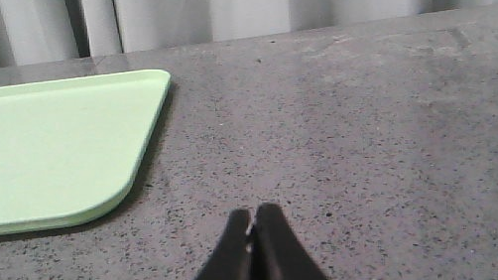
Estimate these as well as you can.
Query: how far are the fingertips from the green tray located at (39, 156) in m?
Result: 0.318m
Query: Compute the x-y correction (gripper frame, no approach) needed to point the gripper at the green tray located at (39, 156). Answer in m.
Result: left 0.171m / down 0.098m
